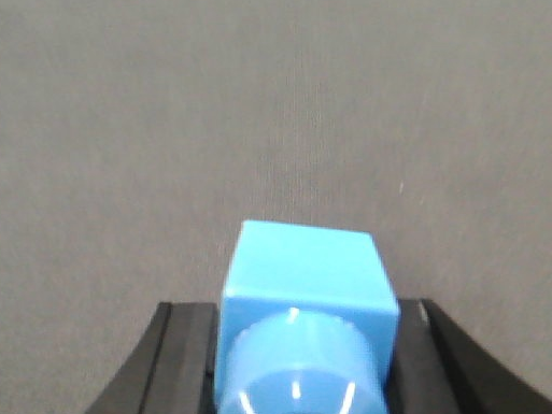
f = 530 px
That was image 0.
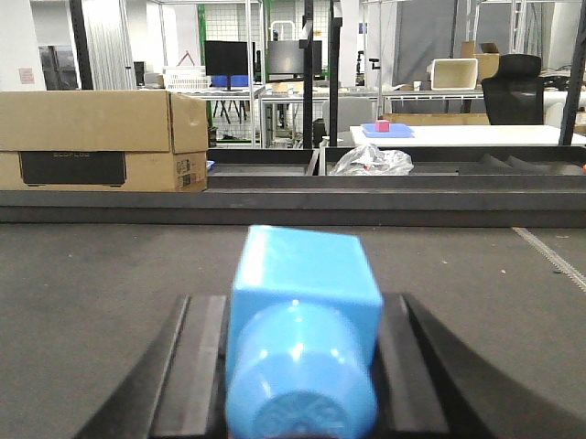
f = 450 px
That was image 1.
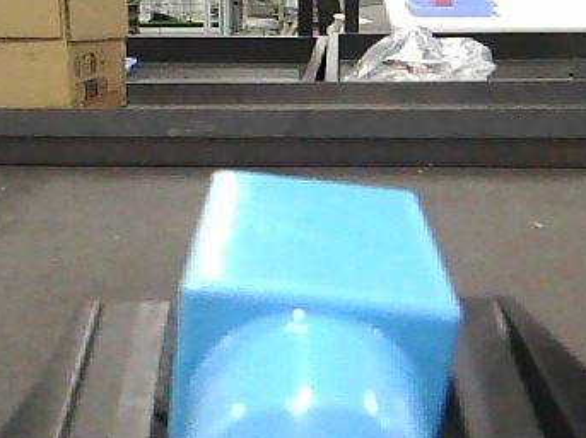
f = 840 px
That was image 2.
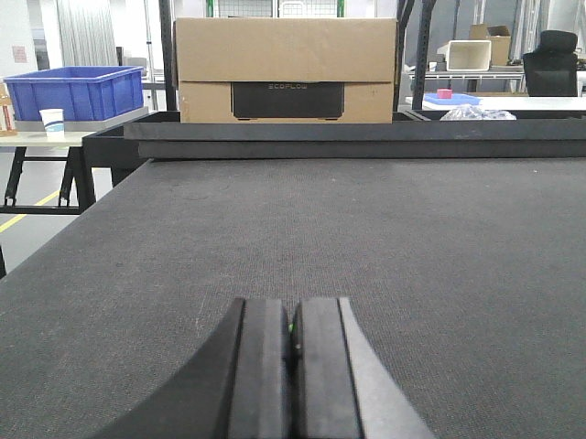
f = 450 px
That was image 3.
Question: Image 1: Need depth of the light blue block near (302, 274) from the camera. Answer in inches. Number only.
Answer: 3.7

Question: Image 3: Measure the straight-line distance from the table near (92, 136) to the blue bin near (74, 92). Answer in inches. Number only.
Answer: 9.6

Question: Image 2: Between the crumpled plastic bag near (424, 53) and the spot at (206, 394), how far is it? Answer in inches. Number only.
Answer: 66.3

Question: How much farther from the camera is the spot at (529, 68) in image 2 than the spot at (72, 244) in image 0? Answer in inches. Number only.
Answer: 58.6

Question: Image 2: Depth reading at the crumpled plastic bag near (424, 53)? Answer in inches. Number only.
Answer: 67.1

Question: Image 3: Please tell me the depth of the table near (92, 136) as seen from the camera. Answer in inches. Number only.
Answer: 52.6

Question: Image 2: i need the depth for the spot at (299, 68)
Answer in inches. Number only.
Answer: 72.3

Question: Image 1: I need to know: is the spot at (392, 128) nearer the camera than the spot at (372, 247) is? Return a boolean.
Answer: false

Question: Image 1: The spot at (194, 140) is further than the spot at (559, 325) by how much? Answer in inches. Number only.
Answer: 19.0

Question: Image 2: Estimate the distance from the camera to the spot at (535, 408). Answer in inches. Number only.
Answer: 3.7

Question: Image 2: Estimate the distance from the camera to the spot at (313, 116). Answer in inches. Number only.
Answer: 39.7

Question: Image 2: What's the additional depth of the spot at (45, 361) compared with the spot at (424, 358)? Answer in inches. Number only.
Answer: 22.6

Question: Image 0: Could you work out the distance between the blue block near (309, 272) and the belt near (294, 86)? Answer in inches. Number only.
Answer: 13.0

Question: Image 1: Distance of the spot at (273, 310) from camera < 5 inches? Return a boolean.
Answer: true

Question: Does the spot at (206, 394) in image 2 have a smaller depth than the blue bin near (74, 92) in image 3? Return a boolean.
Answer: true

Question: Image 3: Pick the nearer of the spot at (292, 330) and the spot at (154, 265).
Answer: spot at (292, 330)

